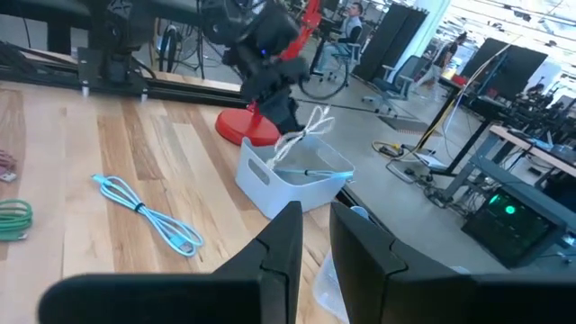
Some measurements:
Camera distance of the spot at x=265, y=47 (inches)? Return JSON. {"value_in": 19.2}
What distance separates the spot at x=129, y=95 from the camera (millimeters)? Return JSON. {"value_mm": 641}
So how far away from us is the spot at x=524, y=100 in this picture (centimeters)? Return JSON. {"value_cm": 271.0}
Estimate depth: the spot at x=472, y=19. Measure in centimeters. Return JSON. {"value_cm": 443.4}
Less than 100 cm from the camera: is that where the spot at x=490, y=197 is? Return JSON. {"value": false}
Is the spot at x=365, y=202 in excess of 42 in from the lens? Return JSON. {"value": true}
